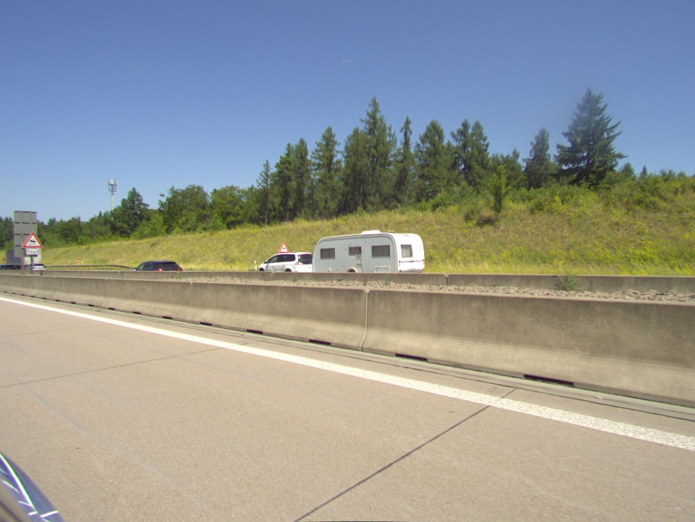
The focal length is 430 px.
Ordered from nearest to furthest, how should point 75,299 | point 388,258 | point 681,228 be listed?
point 75,299, point 388,258, point 681,228

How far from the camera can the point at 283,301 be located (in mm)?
8763

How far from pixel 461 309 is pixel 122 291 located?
12.2 metres

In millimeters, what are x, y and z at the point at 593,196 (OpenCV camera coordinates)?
(18059, -4587, 31328)

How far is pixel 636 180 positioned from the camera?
97.0 feet

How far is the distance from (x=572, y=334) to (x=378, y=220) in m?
38.9

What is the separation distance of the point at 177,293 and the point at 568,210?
2855 cm

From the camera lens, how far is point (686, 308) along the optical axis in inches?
172

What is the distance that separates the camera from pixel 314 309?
26.7 ft

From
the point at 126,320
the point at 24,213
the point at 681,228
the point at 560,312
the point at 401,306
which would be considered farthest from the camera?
the point at 24,213

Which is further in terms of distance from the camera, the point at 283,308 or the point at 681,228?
the point at 681,228

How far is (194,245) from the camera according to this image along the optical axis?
6491 centimetres

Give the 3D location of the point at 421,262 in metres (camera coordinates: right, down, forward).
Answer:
(3.54, 0.09, 20.53)

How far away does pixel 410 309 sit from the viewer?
6671 millimetres

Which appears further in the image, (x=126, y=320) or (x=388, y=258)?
(x=388, y=258)

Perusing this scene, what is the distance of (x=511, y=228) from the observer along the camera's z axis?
32387mm

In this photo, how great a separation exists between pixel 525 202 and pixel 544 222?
2996 mm

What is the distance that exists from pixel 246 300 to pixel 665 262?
2343cm

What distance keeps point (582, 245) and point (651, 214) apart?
15.0 feet

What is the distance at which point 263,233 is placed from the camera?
55732 millimetres

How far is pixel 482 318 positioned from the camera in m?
5.92

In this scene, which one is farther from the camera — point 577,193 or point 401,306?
point 577,193

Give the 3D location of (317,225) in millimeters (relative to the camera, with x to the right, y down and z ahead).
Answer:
(-3335, -3850, 49317)
